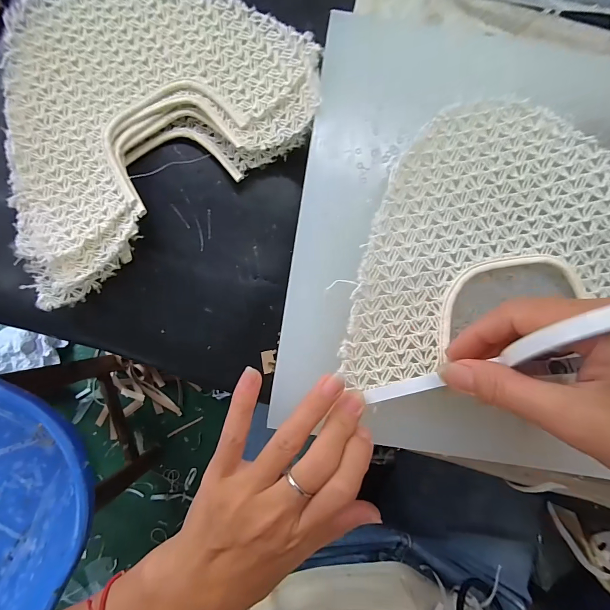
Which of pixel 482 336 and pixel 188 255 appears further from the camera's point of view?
pixel 188 255

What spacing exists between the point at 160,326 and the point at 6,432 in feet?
1.37

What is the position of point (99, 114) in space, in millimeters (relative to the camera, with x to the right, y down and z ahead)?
(-143, -131, 241)

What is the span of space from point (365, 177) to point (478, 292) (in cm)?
9.9

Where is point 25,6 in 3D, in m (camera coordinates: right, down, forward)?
(-0.187, -0.198, 0.234)

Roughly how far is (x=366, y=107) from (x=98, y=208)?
183 millimetres

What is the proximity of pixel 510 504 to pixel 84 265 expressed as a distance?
44.2 centimetres

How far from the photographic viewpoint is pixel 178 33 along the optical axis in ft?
0.82

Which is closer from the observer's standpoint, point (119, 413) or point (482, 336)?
point (482, 336)

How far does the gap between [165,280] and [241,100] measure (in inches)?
5.32

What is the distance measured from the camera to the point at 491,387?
167mm

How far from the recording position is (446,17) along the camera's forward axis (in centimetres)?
25.4

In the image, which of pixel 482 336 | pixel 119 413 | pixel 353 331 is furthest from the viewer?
pixel 119 413

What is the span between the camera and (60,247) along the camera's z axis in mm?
213

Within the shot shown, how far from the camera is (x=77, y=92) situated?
0.791ft

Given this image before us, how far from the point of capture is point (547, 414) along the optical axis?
0.15 metres

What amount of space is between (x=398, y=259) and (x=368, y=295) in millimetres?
27

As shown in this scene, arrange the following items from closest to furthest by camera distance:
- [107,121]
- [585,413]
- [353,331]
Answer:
[585,413]
[353,331]
[107,121]

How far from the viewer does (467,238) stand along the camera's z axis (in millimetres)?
218

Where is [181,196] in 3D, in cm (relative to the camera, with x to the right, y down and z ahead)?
(-9.1, -7.8, 25.6)

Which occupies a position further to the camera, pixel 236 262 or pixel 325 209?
pixel 236 262

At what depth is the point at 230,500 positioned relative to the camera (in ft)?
0.58

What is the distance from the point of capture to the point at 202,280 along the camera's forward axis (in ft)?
0.81
